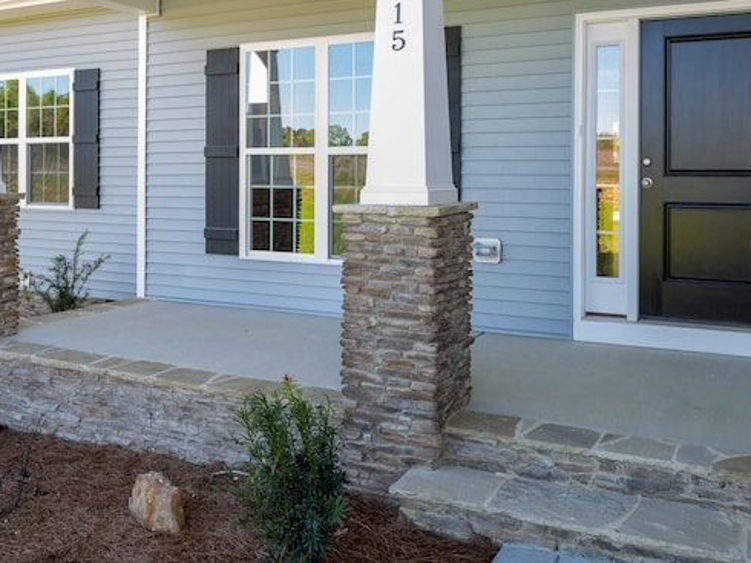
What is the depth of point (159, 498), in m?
2.791
